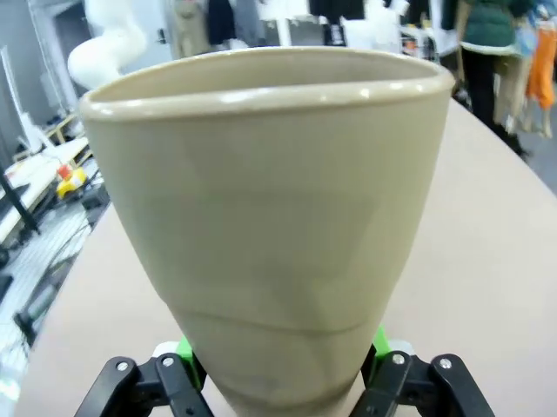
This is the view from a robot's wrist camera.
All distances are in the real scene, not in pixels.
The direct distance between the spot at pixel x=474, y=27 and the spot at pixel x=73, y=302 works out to 188.6 centimetres.
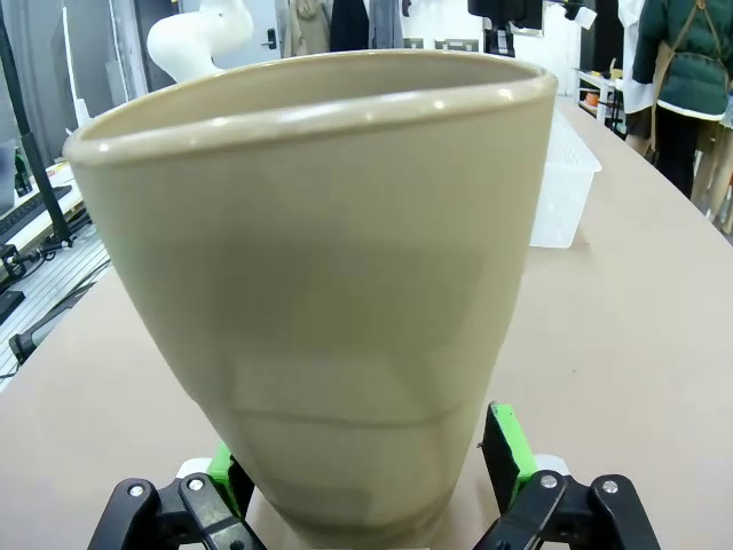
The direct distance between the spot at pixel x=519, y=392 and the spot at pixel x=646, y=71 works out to 195.3 centimetres.
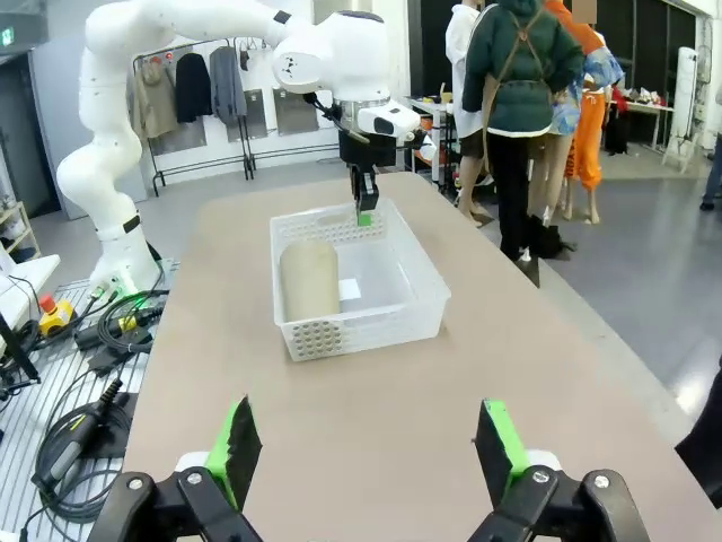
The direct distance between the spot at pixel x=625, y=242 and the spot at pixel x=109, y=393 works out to 296.3 centimetres.
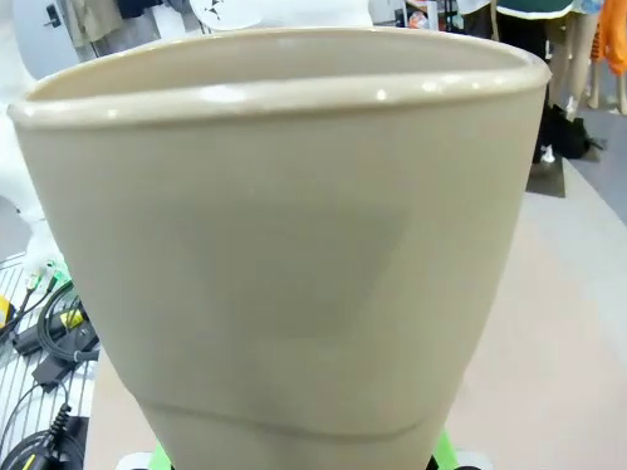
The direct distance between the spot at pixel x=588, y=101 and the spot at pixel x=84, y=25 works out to 359.4 centimetres.
